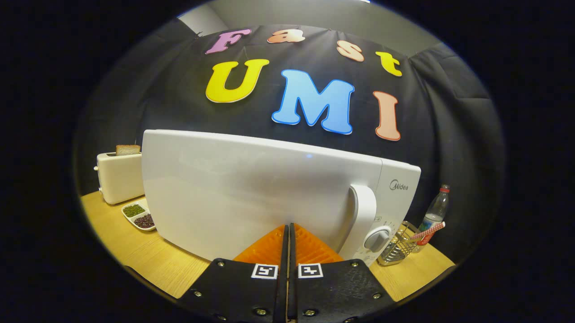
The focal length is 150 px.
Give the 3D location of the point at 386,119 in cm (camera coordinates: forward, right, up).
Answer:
(56.3, 46.8, 23.7)

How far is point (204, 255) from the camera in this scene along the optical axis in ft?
0.51

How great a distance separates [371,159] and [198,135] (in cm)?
17.0

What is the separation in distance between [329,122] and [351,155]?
1.565 ft

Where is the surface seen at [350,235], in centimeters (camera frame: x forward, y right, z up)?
(10.1, 5.2, -7.1)

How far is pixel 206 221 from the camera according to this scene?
0.463 feet

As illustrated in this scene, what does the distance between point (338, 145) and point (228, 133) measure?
17.36 inches

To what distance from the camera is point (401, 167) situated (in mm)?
119

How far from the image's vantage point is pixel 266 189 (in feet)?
0.43

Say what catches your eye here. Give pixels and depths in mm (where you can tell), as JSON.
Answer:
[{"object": "microwave", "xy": [269, 189], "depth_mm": 130}, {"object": "toaster", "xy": [119, 177]}, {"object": "door handle", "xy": [364, 215], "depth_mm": 99}, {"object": "wooden table", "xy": [134, 251]}]

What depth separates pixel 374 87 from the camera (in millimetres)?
568

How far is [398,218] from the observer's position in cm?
12.7

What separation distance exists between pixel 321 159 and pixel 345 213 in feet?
0.22

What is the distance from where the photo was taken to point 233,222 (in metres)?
0.14

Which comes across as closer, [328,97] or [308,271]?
[308,271]

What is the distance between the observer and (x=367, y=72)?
1.872ft

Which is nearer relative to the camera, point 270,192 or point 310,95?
point 270,192

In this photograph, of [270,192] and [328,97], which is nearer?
[270,192]
